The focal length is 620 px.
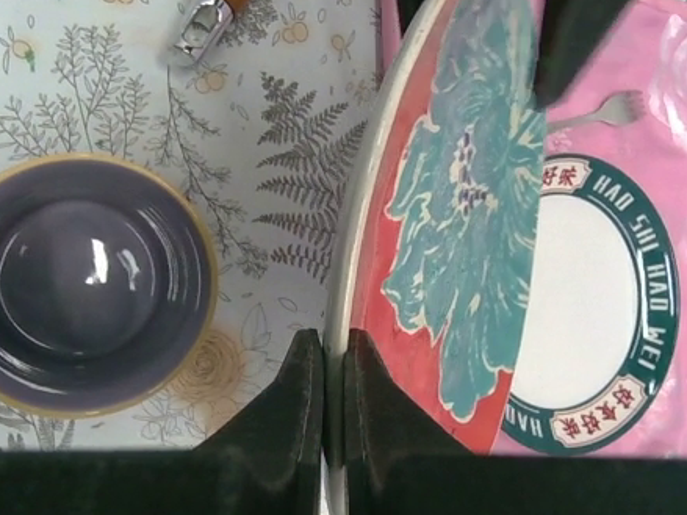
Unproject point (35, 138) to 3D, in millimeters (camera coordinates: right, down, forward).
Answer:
(-149, -57, 295)

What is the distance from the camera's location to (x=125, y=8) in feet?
1.030

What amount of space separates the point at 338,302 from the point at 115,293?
0.124 meters

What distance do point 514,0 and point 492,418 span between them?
18.0 cm

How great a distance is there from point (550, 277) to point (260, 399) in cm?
35.4

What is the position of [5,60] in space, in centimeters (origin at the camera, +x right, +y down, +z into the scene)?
(-16.1, -9.4, 29.0)

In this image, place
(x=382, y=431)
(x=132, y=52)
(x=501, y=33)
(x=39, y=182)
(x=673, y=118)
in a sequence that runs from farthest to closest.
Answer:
(x=673, y=118) > (x=132, y=52) > (x=501, y=33) > (x=39, y=182) > (x=382, y=431)

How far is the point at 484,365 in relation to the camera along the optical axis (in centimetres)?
27.9

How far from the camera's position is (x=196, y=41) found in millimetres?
306

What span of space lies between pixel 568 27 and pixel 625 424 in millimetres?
349

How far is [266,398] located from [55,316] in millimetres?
146

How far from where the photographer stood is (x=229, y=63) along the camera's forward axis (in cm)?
33.6

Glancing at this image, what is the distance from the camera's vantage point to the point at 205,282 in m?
0.214

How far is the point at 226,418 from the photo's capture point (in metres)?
0.331

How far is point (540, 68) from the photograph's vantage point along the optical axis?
16.3cm

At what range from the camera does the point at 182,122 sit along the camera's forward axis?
32.5 cm

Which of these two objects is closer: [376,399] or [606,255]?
[376,399]

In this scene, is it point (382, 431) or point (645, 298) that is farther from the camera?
point (645, 298)

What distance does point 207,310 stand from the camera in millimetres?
213

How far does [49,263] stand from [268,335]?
0.490 feet

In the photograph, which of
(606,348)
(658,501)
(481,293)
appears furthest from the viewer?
(606,348)

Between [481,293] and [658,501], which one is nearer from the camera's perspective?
[658,501]

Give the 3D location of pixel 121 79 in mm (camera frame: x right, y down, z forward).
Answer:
(-113, -91, 312)
